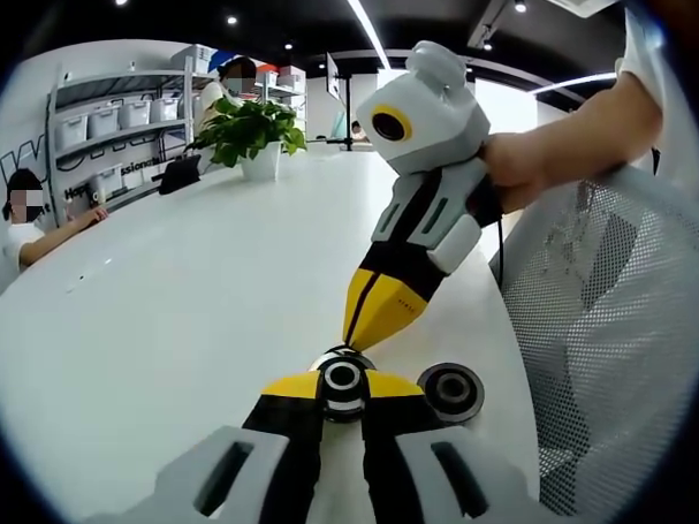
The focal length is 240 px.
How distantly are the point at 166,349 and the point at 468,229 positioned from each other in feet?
0.77

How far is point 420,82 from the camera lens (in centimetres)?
11.6

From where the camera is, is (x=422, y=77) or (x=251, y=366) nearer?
(x=422, y=77)

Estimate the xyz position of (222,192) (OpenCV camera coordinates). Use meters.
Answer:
(-0.372, -0.203, 0.627)

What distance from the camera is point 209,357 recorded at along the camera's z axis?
150mm

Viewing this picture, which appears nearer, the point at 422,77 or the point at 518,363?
the point at 422,77

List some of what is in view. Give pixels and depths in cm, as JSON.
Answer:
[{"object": "metal wheel", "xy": [342, 377], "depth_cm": 12.5}]

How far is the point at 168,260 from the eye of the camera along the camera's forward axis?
0.906 ft

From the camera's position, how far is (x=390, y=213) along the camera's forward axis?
0.544 ft

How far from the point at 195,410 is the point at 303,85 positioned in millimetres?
5323

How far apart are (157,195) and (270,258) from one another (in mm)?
895

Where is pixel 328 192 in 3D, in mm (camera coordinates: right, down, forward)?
(-49, -163, 557)

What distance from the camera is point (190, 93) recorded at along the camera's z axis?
61.94 inches

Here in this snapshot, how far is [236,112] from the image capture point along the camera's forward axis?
2.110ft

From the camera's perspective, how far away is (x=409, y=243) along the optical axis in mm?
138

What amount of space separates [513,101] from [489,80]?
73.5 cm

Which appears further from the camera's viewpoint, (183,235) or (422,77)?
(183,235)

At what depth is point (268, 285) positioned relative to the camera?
234mm
